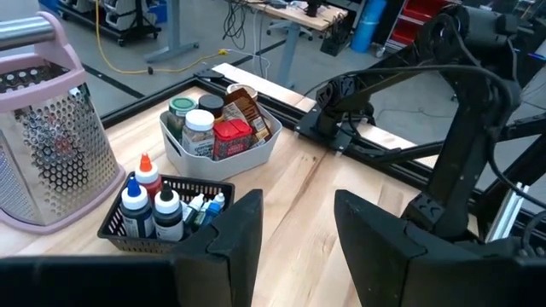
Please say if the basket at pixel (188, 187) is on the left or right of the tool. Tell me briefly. Left, no doubt.
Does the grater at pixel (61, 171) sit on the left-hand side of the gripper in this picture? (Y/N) Y
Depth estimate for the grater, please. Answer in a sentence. The depth is 35.5 cm.
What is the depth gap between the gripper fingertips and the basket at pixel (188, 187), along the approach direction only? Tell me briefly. About 28.7 cm, forward only.
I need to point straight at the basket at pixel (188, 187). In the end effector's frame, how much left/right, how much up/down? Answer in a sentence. It's 14.4 cm left and 13.5 cm down in the gripper's frame.
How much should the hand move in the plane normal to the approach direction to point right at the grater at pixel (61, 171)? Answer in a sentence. In the tool frame, pointing the fingers straight at the grater at pixel (61, 171) calls for a shift of 28.8 cm left and 8.5 cm down.
